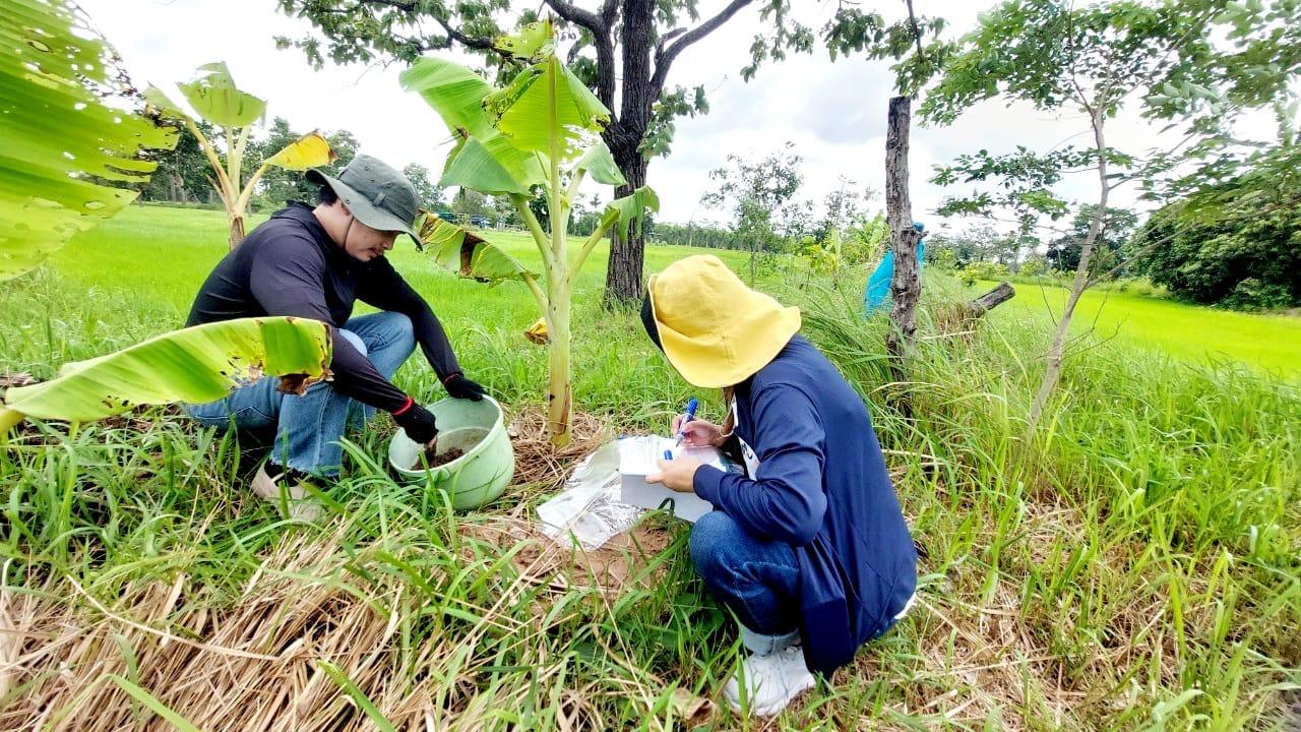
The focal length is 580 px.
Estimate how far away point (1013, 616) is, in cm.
131.2
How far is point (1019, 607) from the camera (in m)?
1.33
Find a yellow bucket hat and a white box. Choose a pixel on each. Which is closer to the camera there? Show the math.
Yellow bucket hat: at (717, 322), depth ≈ 117.7 cm
White box: at (658, 492), depth ≈ 133.4 cm
Comparison: 117.7 < 133.4
Answer: yellow bucket hat
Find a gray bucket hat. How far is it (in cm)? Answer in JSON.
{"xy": [374, 194], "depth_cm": 150.2}
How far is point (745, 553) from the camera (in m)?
1.11
